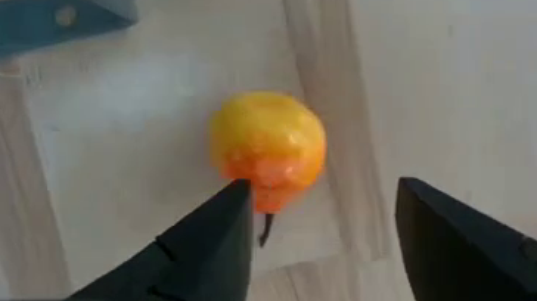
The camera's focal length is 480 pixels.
Question: To center the small yellow-orange fruit at (267, 143) on the gripper's axis, what sideways and vertical motion is required?
Answer: 1.7 cm left, 0.5 cm up

Question: How far is it, along the gripper's heading, from the fingertips to the small yellow-orange fruit at (267, 143)?
Answer: 2.4 cm

